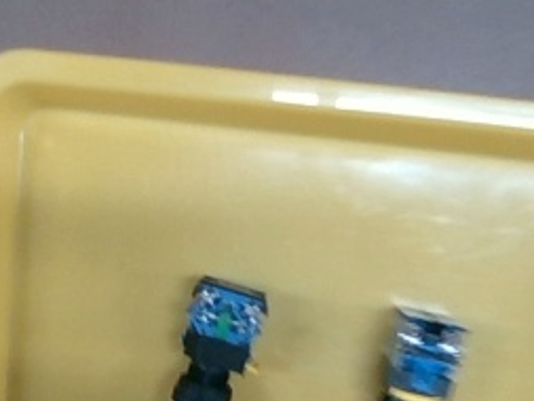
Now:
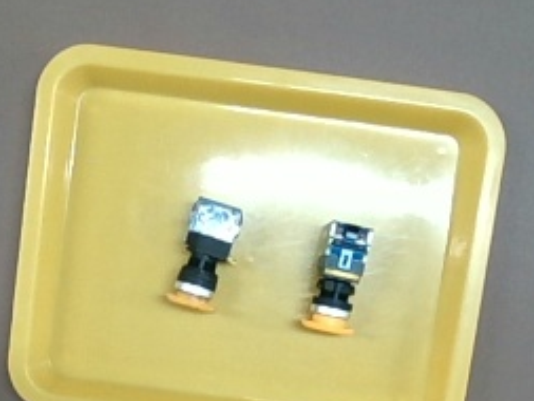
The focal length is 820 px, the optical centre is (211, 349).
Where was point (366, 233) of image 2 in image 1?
[453, 333]
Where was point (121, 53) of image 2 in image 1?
[75, 61]
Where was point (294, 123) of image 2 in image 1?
[346, 156]
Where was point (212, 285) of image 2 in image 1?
out of view
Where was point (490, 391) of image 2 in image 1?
out of view
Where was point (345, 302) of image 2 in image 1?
out of view
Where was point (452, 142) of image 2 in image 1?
out of view
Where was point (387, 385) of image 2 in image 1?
out of view
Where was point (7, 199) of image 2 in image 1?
out of view
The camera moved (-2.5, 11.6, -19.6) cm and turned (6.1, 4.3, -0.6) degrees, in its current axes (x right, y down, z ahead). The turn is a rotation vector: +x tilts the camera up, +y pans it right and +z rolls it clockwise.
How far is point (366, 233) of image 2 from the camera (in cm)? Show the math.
In image 1: (453, 333)
Lens distortion: small
Corrected for the turn = (453, 333) rotated by (-6.1, -4.3, 0.6) degrees = (388, 422)
Parallax in y = 422 - 233 = 189 px
Pixels from centre = 422 - 349 = 73 px
Depth = (focal length * move down - pixels from centre * move ahead) / parallax = (820 * 11.6 - 73 * (-19.6)) / 189 = (9512 - (-1430.8)) / 189 = 10942.8 / 189 = 57.9 cm
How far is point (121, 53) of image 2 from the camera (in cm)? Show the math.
In image 1: (75, 61)
Lens distortion: small
Corrected for the turn = (75, 61) rotated by (-6.1, -4.3, 0.6) degrees = (19, 151)
Parallax in x = 19 - 121 = -102 px
Pixels from centre = 19 - 211 = -192 px
Depth = (focal length * move right - pixels from centre * move ahead) / parallax = (820 * (-2.5) - (-192) * (-19.6)) / (-102) = (-2050 - 3763.2) / (-102) = -5813.2 / (-102) = 57.0 cm
